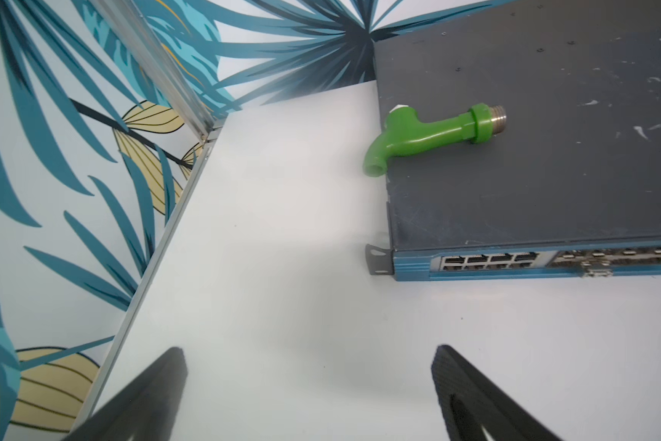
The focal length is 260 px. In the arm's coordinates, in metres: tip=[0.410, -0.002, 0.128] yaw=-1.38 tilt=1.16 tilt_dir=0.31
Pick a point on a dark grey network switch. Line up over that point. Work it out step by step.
Dark grey network switch: pixel (537, 141)
Where the gripper would land: (350, 390)
Offset right in the image ≈ 0.162 m
Offset up in the image ≈ 0.136 m
Image right, in the arm's axes = (cos(yaw), sin(yaw)) = (cos(-1.38), sin(-1.38)) = (0.190, -0.982)
Image up, in the arm's axes = (-sin(yaw), cos(yaw)) = (0.982, 0.190)
Move = offset right × image right + offset up × image up = 0.162 × (0.190, -0.982) + 0.136 × (0.982, 0.190) = (0.164, -0.133) m
New position = tip + move = (0.410, -0.002) + (0.164, -0.133) = (0.574, -0.135) m
Length of the move = √(0.164² + (-0.133)²) = 0.211 m
Lined up already (within 0.02 m)? 0.211 ≥ 0.02, so no
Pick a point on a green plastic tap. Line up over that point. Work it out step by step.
Green plastic tap: pixel (429, 138)
Where the gripper would land: (350, 390)
Offset right in the image ≈ 0.087 m
Offset up in the image ≈ 0.147 m
Image right, in the arm's axes = (cos(yaw), sin(yaw)) = (cos(-1.38), sin(-1.38)) = (0.190, -0.982)
Image up, in the arm's axes = (-sin(yaw), cos(yaw)) = (0.982, 0.190)
Move = offset right × image right + offset up × image up = 0.087 × (0.190, -0.982) + 0.147 × (0.982, 0.190) = (0.161, -0.058) m
New position = tip + move = (0.410, -0.002) + (0.161, -0.058) = (0.571, -0.060) m
Length of the move = √(0.161² + (-0.058)²) = 0.171 m
Lined up already (within 0.02 m)? 0.171 ≥ 0.02, so no
